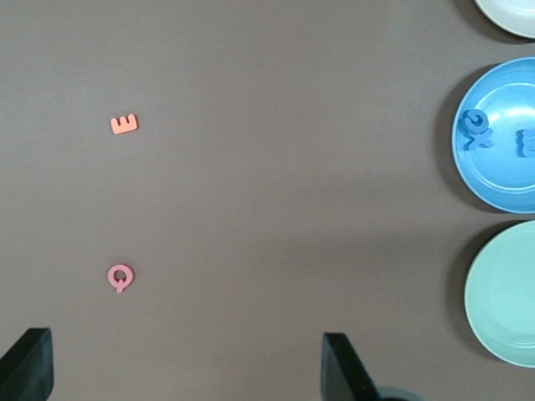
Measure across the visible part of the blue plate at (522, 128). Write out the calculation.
Real size ≈ 19.6 cm
Edge pixels: (521, 58), (521, 212)
Size in the image = 212 − 58 = 154 px
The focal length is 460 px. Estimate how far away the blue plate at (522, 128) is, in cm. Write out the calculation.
Depth = focal length × real size ÷ size in the image = 460 × 19.6 ÷ 154 = 58.5 cm
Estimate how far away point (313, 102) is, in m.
0.600
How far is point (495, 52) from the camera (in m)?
0.593
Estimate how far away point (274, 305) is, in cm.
62.2
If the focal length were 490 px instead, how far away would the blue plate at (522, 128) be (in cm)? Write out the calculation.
Depth = focal length × real size ÷ size in the image = 490 × 19.6 ÷ 154 = 62.4 cm
